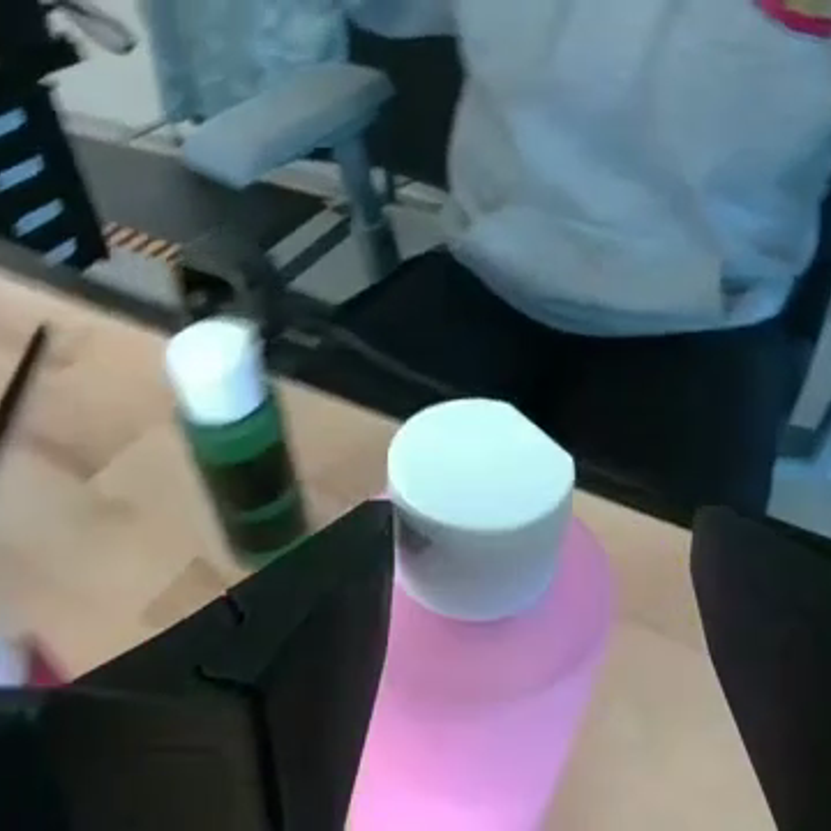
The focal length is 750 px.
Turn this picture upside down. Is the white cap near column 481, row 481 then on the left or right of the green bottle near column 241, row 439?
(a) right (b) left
b
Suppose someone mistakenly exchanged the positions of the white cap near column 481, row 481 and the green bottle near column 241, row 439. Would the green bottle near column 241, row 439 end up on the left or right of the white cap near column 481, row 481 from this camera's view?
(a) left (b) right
b
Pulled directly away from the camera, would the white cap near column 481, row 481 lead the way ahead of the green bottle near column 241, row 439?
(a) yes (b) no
b
